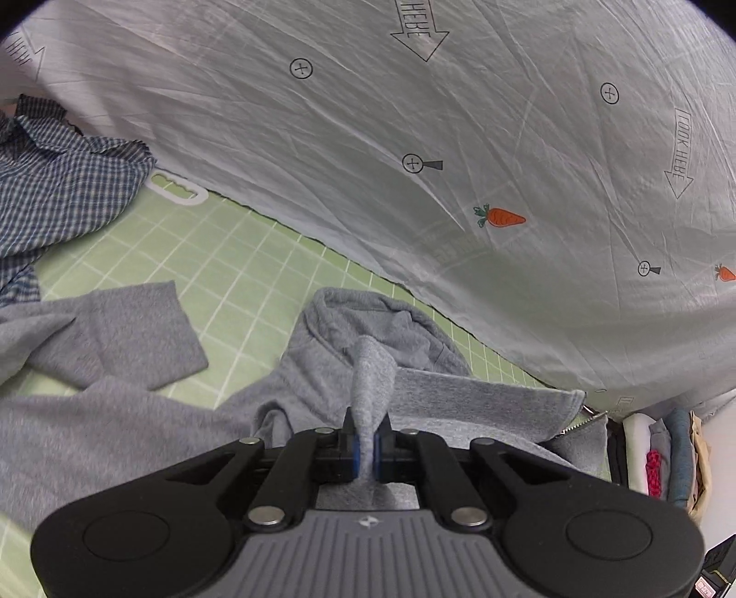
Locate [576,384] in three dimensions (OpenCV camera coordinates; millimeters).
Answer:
(426, 99, 603)

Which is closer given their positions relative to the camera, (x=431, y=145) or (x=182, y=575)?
(x=182, y=575)

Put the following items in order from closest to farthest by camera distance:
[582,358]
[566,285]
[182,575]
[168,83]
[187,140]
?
[182,575], [168,83], [187,140], [566,285], [582,358]

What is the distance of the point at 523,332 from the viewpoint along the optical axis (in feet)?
1.880

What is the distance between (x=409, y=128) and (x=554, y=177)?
0.202 meters

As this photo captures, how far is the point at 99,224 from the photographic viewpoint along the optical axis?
0.838 feet

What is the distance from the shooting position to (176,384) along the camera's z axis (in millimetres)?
246

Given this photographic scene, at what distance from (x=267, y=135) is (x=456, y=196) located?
0.265m

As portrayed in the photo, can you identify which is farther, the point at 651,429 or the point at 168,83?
the point at 651,429

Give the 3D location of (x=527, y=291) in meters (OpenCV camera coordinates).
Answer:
(0.259, -0.072, 0.510)

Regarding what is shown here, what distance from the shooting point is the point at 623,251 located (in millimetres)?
419

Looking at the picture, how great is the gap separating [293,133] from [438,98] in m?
0.186

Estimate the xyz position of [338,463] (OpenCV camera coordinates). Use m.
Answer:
(-0.008, 0.037, 0.095)

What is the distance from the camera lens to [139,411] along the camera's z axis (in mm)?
196

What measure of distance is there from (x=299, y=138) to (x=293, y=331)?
25.2 centimetres

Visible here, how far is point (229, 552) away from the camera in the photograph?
0.048 meters

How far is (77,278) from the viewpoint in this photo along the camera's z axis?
0.227 m

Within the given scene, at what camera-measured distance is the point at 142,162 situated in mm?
319

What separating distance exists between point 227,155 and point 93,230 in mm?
208

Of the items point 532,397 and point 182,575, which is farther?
point 532,397

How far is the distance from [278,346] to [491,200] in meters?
0.334

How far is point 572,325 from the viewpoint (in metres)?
0.539

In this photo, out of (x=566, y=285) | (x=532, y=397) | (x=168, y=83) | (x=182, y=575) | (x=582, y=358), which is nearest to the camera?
(x=182, y=575)
